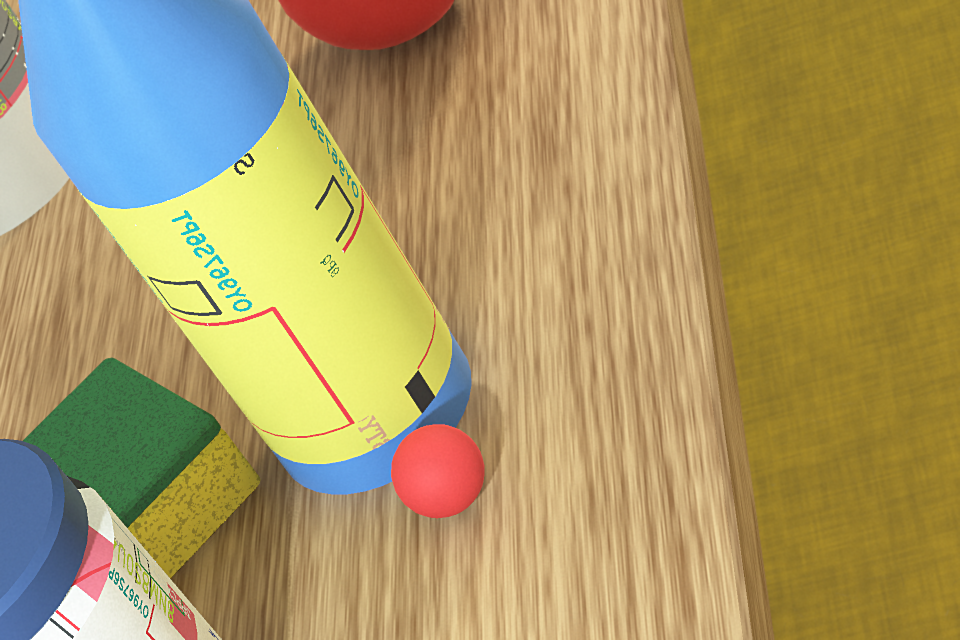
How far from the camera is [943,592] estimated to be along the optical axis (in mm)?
1406

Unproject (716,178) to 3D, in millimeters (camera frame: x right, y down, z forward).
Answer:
(210, -126, 1793)

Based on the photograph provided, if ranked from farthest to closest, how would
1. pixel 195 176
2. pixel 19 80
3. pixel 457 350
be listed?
pixel 19 80 > pixel 457 350 > pixel 195 176

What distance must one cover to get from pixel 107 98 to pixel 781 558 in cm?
105.3

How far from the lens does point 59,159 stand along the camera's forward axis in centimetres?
52.5

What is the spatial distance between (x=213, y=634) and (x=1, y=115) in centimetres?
29.5

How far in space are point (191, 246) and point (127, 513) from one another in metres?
0.098

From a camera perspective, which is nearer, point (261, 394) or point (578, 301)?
point (261, 394)

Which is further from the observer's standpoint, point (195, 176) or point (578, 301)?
point (578, 301)

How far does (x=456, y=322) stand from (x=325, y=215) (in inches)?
3.96

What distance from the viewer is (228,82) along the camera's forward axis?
1.675 feet

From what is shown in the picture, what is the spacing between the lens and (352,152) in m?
0.720

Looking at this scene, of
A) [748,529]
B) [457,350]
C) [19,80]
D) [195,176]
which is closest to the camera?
[195,176]

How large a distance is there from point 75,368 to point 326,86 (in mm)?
144

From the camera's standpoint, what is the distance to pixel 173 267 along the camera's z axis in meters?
0.539

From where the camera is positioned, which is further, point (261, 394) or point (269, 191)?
point (261, 394)

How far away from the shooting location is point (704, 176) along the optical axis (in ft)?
2.201

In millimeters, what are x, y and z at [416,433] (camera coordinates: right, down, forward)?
(-18, 32, 570)

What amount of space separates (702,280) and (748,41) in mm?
1337

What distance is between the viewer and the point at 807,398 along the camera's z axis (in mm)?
1576

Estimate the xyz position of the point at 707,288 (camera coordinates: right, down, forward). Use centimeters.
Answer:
(6.9, -0.9, 60.8)

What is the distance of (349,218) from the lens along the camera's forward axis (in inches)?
21.84

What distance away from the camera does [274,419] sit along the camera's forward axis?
583 mm
